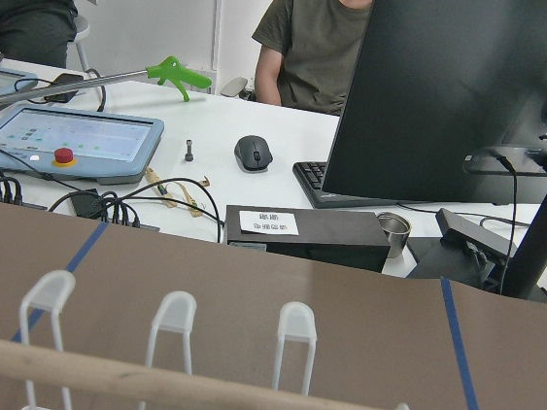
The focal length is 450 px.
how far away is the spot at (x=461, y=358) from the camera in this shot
approx. 44 cm
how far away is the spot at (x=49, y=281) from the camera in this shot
approx. 24 cm
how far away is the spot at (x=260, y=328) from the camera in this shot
approx. 43 cm
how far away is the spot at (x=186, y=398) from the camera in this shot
approx. 18 cm
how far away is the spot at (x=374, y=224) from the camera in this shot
approx. 66 cm
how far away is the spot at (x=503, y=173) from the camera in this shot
approx. 59 cm
